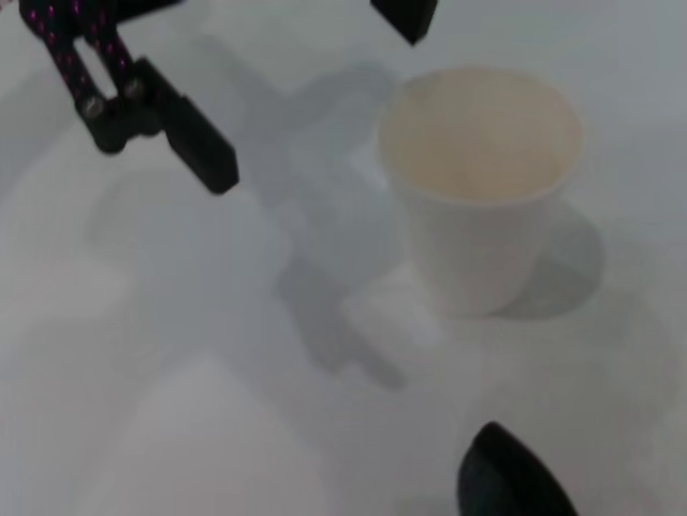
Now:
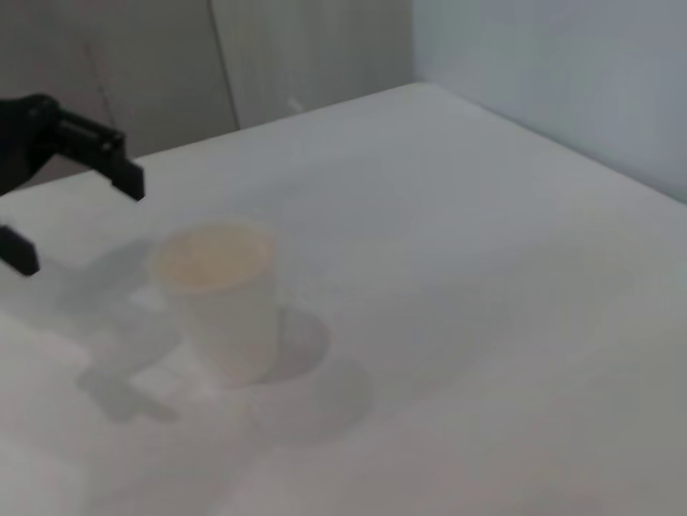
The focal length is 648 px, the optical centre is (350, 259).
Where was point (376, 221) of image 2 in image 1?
[649, 59]
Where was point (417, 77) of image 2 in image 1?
out of view
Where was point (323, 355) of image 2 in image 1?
[583, 280]
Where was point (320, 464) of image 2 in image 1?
[593, 467]
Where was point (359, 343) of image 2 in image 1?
[636, 268]
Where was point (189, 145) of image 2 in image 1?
out of view
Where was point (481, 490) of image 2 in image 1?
out of view
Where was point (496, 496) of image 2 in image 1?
out of view
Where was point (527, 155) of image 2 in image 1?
out of view
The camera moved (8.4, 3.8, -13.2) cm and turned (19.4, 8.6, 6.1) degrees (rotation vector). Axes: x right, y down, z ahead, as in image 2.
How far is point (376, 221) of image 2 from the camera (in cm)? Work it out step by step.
In image 1: (649, 59)
Lens distortion: small
Without the rotation = (649, 59) rotated by (-19.4, -8.6, -6.1) degrees = (517, 266)
Shift in x = 517 - 376 = 141 px
Pixels from centre = 517 - 350 = 167 px
Depth = (focal length · move right - pixels from centre · move ahead) / shift = (648 · 8.4 - 167 · (-13.2)) / 141 = (5443.2 - (-2204.4)) / 141 = 7647.6 / 141 = 54.2 cm
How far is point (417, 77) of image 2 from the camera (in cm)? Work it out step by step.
In image 1: out of view, so can't triangulate
Estimated depth ≈ 81.8 cm
